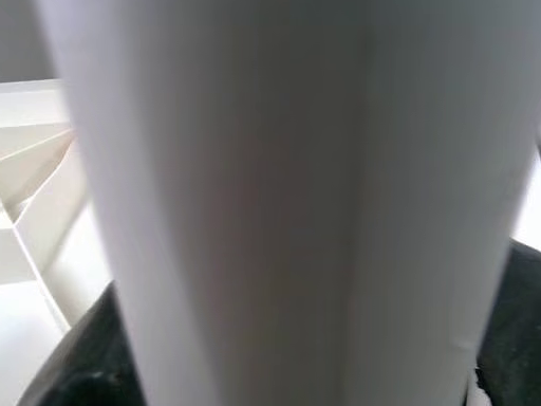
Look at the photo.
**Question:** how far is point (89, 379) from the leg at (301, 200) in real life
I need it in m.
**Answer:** 0.039 m

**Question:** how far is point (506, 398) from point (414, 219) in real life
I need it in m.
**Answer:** 0.039 m

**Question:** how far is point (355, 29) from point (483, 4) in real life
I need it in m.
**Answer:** 0.014 m

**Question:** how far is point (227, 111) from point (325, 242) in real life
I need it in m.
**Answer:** 0.019 m

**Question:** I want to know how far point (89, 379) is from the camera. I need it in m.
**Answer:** 0.059 m

